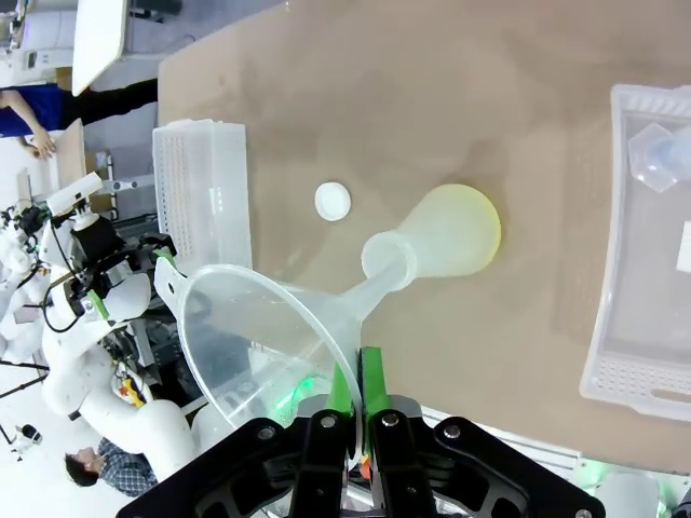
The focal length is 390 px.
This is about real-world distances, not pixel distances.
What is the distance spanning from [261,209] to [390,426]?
1.841 feet

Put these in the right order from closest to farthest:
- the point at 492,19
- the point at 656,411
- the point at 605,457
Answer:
the point at 656,411 → the point at 492,19 → the point at 605,457

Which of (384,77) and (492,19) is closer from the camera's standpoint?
(492,19)

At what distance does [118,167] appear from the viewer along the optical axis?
117.54 inches

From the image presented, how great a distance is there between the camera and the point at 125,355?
1.738 meters

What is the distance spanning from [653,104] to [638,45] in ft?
0.301

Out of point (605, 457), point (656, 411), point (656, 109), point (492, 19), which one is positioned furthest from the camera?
point (605, 457)

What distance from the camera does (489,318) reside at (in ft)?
1.442

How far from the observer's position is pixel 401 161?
45.5 cm

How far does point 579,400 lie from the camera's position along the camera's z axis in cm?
38.9

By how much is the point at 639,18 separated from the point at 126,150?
3.470m

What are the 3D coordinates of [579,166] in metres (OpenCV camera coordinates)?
(0.233, -0.100, 0.337)

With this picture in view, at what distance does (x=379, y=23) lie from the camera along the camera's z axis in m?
0.417

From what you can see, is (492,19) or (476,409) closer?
(492,19)

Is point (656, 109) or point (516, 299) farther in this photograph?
point (516, 299)

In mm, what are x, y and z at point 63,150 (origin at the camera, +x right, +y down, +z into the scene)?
(-1249, -505, 1337)

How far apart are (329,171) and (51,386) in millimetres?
766

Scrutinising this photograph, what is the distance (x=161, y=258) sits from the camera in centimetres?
42.0

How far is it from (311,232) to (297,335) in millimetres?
403

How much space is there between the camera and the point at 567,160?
342mm

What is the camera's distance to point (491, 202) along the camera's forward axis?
40.4 cm

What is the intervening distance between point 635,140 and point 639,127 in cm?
1.4

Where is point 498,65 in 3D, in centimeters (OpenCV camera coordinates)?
(16.0, -21.2, 35.5)
